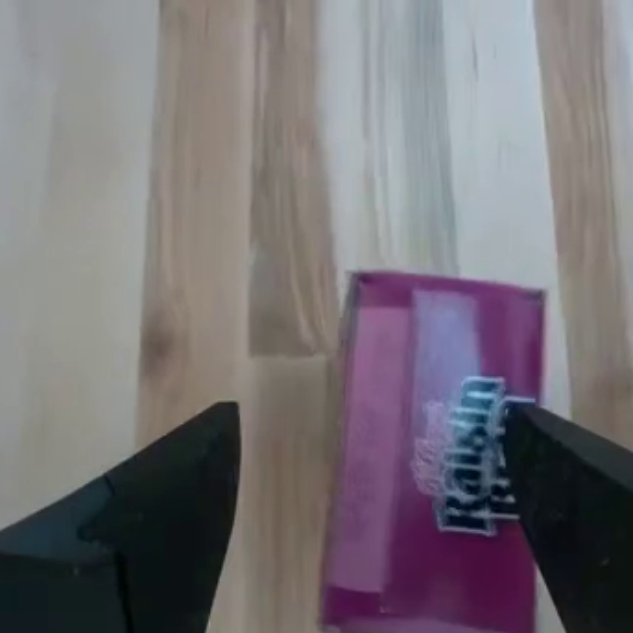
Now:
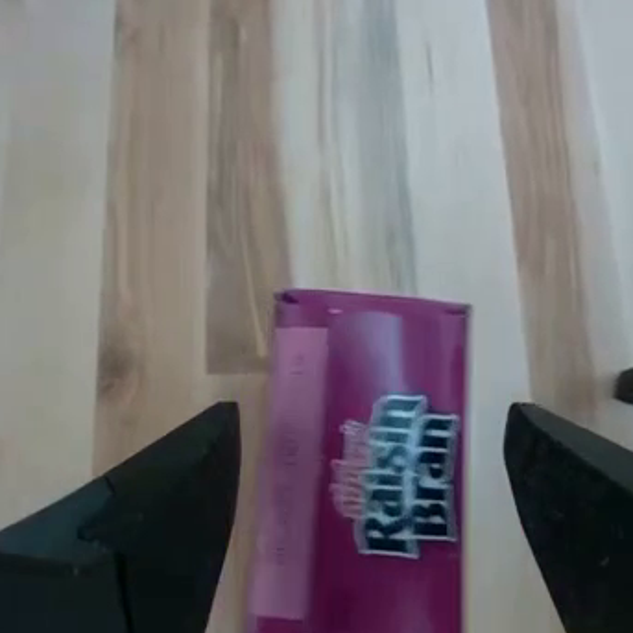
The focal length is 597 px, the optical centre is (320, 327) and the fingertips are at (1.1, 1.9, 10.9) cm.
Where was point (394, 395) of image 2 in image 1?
[474, 377]
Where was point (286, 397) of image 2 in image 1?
[366, 376]
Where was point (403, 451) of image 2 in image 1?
[482, 431]
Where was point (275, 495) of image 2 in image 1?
[356, 472]
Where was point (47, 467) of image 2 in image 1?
[87, 443]
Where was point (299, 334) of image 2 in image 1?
[378, 315]
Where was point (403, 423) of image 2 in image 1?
[482, 404]
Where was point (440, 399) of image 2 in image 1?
[514, 381]
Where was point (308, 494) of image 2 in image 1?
[389, 472]
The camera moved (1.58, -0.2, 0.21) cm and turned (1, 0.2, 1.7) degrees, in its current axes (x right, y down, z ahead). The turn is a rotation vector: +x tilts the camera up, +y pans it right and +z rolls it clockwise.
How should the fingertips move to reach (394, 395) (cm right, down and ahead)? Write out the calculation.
Match in image 1: (474, 377)
Lens distortion: small
Corrected for the turn = (474, 377) rotated by (-1, -0.2, -1.7) degrees = (474, 383)
Disparity in x = 474 - 394 = 80 px
Pixels from centre = 474 - 320 = 154 px
Depth = (focal length × move right - pixels from centre × move ahead) / disparity = (597 × 1.58 - 154 × 0.21) / 80 = (943.26 - 32.34) / 80 = 910.92 / 80 = 11.4 cm
Right of the camera = (x - centre x) × depth / focal length = (394 - 320) × 11.4 / 597 = 1.4 cm
Down from the camera = (y - centre y) × depth / focal length = (395 - 327) × 11.4 / 597 = 1.3 cm
Offset = (right, down, depth) - fingertips = (1.4, 1.3, 11.4) - (1.1, 1.9, 10.9) = (0.3, -0.6, 0.5) cm
Would the fingertips close on that exact spot? maybe
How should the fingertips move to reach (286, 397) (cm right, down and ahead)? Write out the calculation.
Match in image 1: (366, 376)
Lens distortion: small
Corrected for the turn = (366, 376) rotated by (-1, -0.2, -1.7) degrees = (366, 385)
Disparity in x = 366 - 286 = 80 px
Pixels from centre = 366 - 320 = 46 px
Depth = (focal length × move right - pixels from centre × move ahead) / disparity = (597 × 1.58 - 46 × 0.21) / 80 = (943.26 - 9.66) / 80 = 933.6 / 80 = 11.7 cm
Right of the camera = (x - centre x) × depth / focal length = (286 - 320) × 11.7 / 597 = -0.7 cm
Down from the camera = (y - centre y) × depth / focal length = (397 - 327) × 11.7 / 597 = 1.4 cm
Offset = (right, down, depth) - fingertips = (-0.7, 1.4, 11.7) - (1.1, 1.9, 10.9) = (-1.8, -0.5, 0.8) cm
Would the fingertips close on that exact spot? maybe
